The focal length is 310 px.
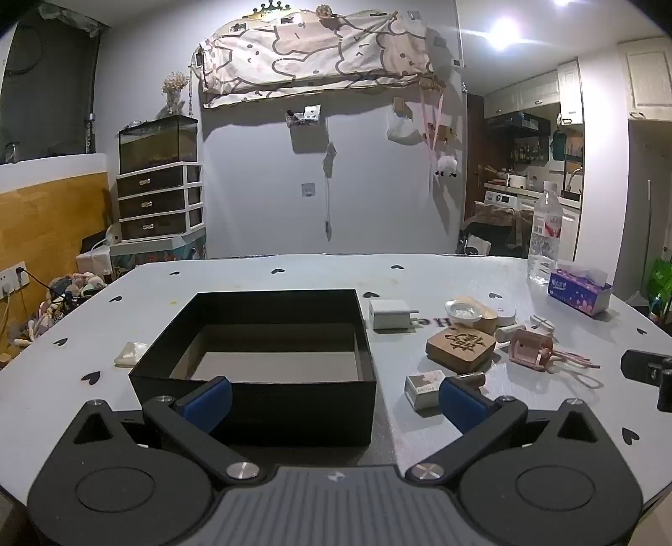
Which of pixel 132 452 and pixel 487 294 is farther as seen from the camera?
pixel 487 294

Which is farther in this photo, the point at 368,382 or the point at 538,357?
the point at 538,357

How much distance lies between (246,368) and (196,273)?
1.387ft

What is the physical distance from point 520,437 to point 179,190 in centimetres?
127.2

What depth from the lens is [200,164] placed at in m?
1.177

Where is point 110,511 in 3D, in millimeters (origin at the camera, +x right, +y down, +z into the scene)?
(-43, 39, 38)

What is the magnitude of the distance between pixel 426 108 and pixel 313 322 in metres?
1.174

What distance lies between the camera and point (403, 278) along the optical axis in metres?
0.618

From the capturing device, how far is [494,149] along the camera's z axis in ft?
9.716

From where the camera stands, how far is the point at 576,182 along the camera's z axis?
6.151 ft

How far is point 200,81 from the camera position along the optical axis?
101.5 centimetres

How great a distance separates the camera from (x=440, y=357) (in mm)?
347

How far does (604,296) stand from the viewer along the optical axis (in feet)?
1.420

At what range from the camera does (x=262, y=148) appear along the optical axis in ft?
3.906

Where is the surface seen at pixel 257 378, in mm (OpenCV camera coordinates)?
(-84, 78, 326)

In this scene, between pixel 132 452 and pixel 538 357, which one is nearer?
pixel 132 452

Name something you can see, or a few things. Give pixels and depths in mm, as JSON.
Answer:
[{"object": "black box", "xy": [269, 396], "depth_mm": 215}]

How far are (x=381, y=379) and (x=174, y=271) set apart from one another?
1.939 feet
